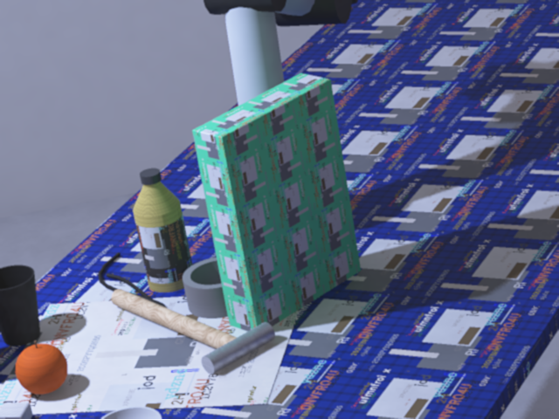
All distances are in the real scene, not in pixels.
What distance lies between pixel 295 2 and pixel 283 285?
45.0cm

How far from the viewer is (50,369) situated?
8.897 feet

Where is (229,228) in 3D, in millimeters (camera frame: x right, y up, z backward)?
(-68, -25, -2747)

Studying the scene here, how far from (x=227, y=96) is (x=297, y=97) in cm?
275.9

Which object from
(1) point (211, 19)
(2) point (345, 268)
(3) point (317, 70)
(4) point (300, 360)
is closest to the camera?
(4) point (300, 360)

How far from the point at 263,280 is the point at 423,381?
0.967ft

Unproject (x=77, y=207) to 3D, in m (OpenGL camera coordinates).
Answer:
(-0.556, 0.006, -5.576)

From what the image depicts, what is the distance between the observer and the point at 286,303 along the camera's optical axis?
2828mm

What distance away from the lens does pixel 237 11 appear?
2.926 metres

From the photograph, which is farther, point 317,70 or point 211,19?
point 211,19

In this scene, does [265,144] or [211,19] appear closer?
[265,144]

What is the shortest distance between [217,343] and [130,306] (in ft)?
0.649

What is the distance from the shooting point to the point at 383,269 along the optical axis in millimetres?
2926

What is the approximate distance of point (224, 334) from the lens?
2.764m

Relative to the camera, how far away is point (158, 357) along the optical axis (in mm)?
2789

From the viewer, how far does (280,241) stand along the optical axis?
2.796 metres

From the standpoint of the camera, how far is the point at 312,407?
260.5 cm

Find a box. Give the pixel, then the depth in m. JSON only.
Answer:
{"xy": [278, 201], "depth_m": 2.777}
